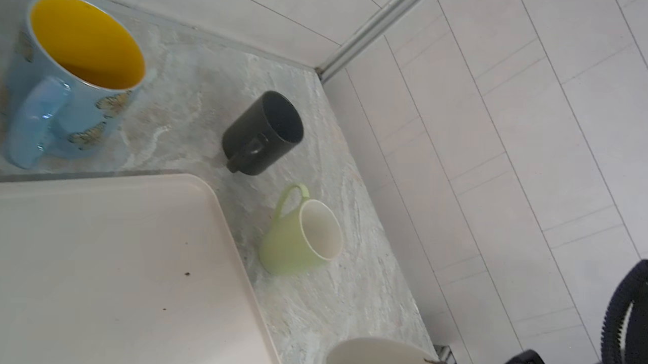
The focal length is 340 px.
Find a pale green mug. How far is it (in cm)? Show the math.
Location: (295, 240)
Endpoints: (271, 223), (340, 251)
Span in the image = √((340 − 271)² + (251 − 223)²) = 74 px
Real span ≈ 10.2 cm
Depth = focal length × real span ÷ span in the image = 340 × 10.2 ÷ 74 = 46.9 cm
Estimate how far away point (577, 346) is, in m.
0.720
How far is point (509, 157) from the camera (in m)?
0.723
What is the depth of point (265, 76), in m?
0.659
